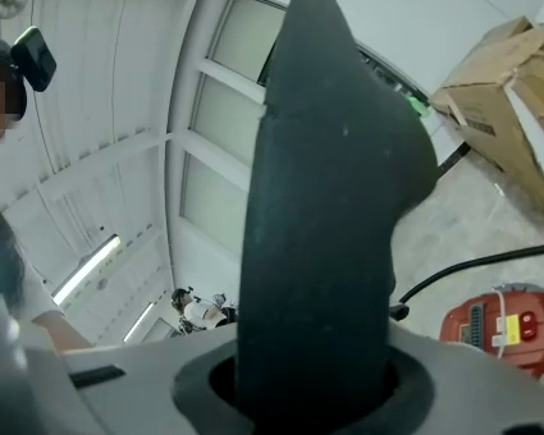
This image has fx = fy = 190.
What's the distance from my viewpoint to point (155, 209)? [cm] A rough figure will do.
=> About 320 cm.
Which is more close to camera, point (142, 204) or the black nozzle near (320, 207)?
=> The black nozzle near (320, 207).
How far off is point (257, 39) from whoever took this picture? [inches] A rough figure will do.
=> About 57 in.
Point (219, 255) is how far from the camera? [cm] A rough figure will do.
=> About 333 cm.
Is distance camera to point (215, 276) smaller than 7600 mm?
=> Yes.
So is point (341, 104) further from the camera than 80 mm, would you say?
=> No.
